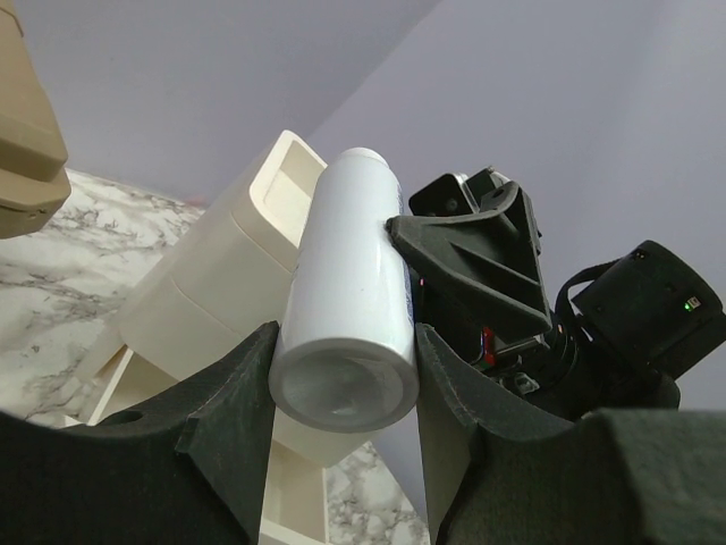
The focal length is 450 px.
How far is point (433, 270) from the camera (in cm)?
16.6
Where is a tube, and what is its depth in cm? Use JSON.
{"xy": [346, 285], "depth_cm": 13.7}
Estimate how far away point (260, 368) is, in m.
0.12
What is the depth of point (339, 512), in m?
0.57
